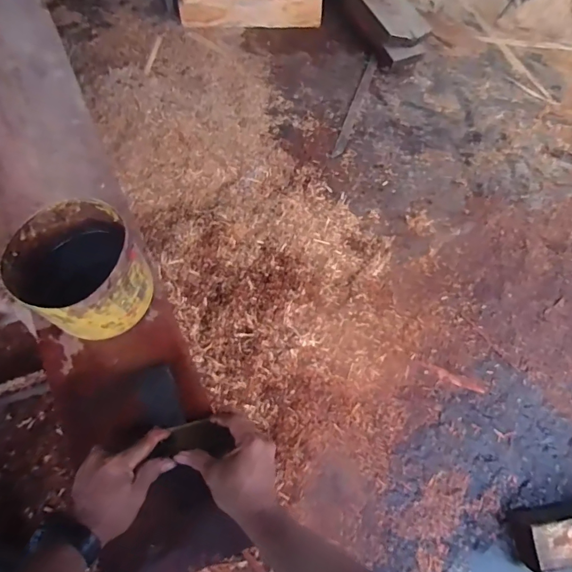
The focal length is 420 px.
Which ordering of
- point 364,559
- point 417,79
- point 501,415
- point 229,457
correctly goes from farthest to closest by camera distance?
point 417,79, point 501,415, point 364,559, point 229,457

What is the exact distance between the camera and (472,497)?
139.8 cm

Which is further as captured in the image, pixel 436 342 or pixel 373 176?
pixel 373 176

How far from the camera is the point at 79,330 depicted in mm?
605

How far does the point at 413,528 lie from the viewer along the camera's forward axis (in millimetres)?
1346

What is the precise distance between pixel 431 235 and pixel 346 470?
3.318 ft

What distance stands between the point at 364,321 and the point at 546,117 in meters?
1.532

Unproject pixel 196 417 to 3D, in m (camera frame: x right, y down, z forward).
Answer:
(-0.131, 0.193, 0.618)

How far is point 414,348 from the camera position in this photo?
1.570 meters

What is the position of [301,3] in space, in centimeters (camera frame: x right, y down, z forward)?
(8.6, -152.9, 227.4)

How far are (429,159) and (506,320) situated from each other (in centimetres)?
82.3

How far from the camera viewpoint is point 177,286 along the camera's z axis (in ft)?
4.797

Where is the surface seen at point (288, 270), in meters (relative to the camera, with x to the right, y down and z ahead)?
(0.007, -0.060, 1.575)

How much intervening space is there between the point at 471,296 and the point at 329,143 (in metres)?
0.946

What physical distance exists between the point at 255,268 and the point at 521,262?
1113 mm

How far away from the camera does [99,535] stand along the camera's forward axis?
475 millimetres

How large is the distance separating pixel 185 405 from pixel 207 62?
201.5 cm

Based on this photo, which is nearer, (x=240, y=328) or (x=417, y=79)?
(x=240, y=328)

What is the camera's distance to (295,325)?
1.481 m

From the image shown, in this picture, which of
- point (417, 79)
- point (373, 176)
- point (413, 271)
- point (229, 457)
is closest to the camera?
point (229, 457)

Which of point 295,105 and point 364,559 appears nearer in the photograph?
point 364,559

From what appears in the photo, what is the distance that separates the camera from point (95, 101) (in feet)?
5.668

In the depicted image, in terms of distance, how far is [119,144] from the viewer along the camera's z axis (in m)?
1.611
